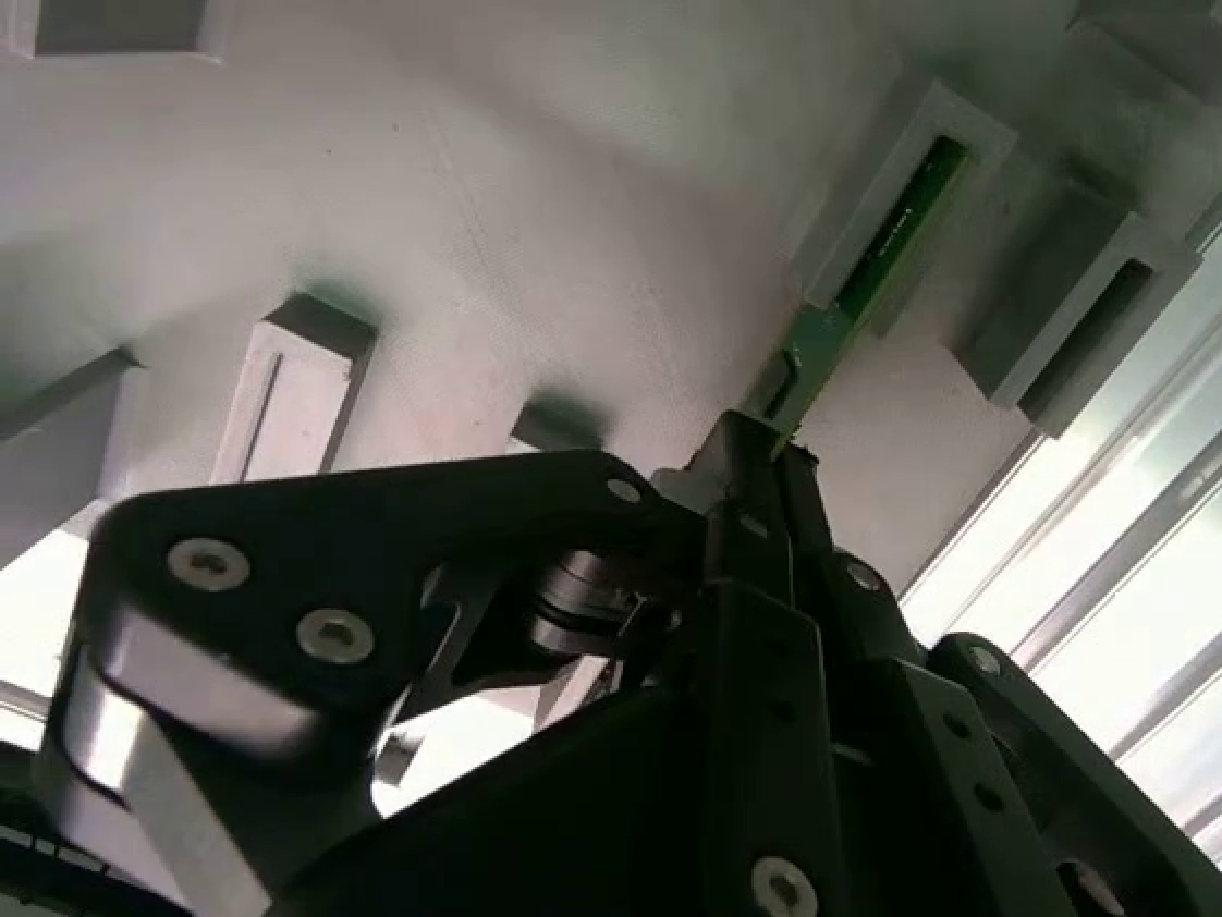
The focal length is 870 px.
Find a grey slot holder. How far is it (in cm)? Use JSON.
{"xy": [1101, 271], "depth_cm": 13.3}
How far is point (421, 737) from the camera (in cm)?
22.5
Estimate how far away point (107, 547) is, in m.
0.07
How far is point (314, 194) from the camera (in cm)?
14.8
